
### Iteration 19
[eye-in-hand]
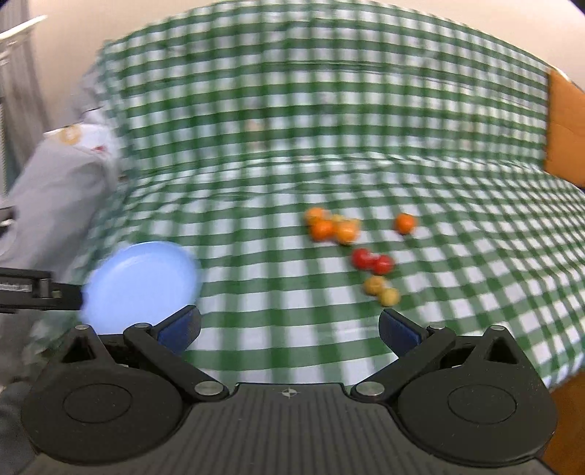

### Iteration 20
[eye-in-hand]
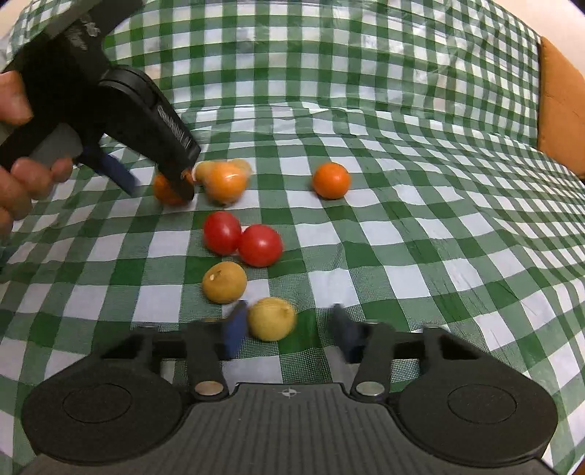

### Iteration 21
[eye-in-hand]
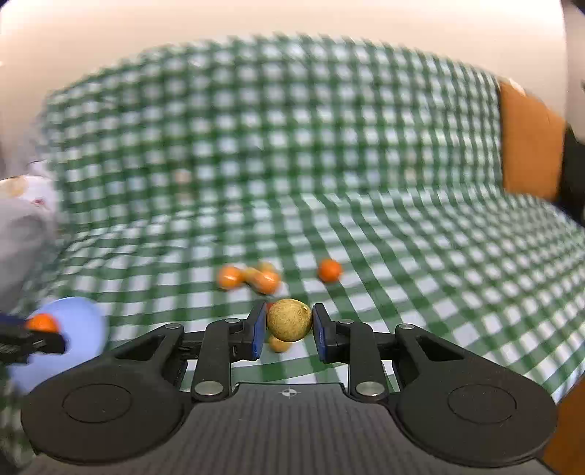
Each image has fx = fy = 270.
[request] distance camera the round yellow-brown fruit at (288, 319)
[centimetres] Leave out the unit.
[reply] 12
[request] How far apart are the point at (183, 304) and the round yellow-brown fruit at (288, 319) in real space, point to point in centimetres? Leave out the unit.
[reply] 31
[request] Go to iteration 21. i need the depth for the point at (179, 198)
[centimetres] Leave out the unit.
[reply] 62
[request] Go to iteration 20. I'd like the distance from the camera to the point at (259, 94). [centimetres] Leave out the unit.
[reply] 45
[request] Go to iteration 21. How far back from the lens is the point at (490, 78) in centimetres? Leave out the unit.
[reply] 62
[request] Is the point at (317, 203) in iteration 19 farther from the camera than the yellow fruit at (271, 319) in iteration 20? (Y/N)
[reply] Y
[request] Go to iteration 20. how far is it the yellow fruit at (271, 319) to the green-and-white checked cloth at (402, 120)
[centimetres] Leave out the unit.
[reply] 44
